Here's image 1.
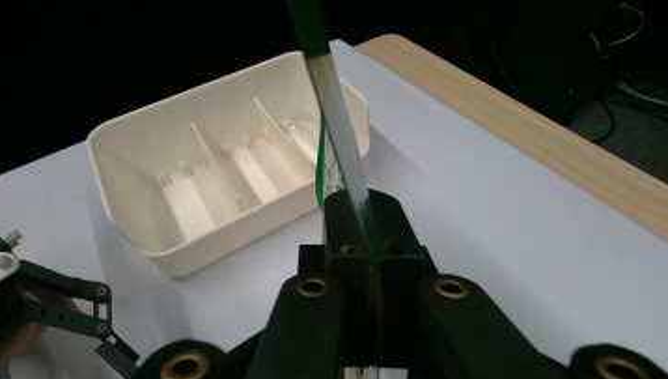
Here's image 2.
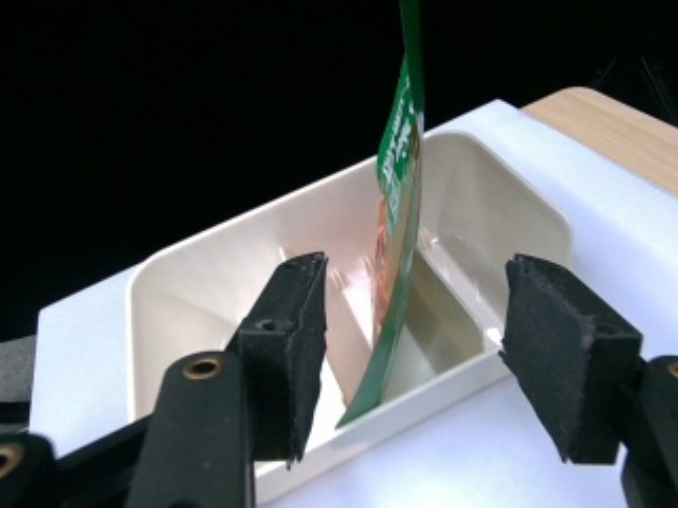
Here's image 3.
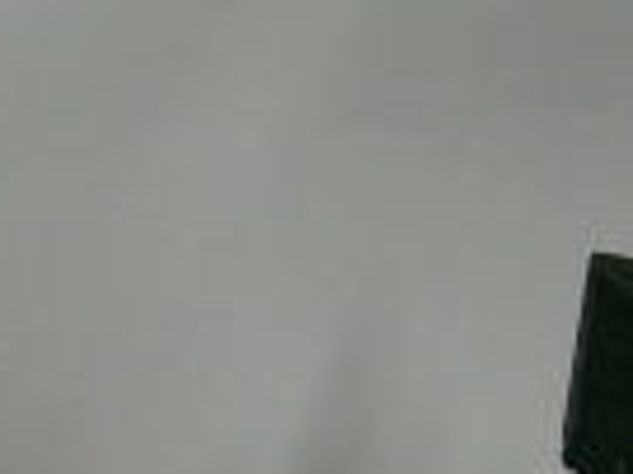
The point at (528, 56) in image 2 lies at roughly 117.4 cm from the camera.
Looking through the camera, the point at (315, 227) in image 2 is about 32.0 cm away.
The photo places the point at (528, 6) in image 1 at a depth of 130.0 cm.
